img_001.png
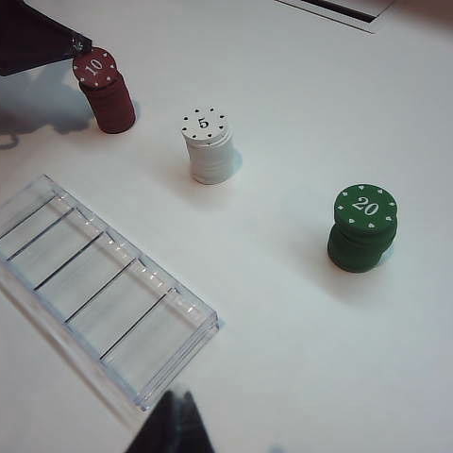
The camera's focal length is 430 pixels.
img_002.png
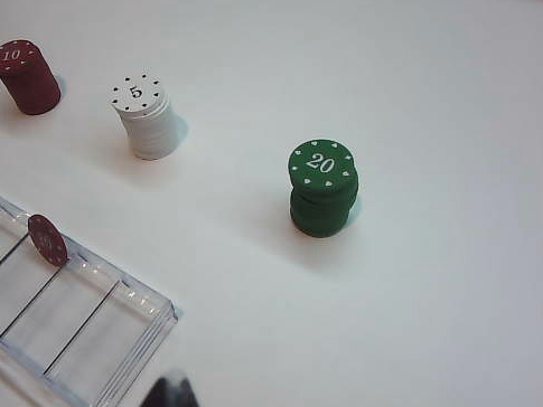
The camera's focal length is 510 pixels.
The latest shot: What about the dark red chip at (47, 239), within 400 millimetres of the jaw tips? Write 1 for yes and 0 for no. 1
